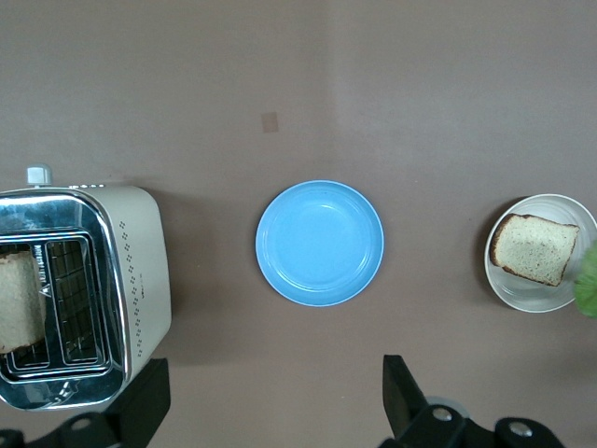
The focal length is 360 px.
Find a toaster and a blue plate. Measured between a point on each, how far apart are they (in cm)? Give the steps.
Toaster: pixel (134, 281), depth ≈ 42.9 cm
Blue plate: pixel (320, 243), depth ≈ 57.6 cm
Difference in the image plane ≈ 23.2 cm
Depth difference = 57.6 − 42.9 = 14.7 cm
Total distance = √(difference in the image plane² + depth difference²) = √(23.2² + 14.7²) = 27.5 cm
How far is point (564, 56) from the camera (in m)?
0.57
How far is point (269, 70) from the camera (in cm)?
54.1
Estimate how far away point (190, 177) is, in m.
0.56
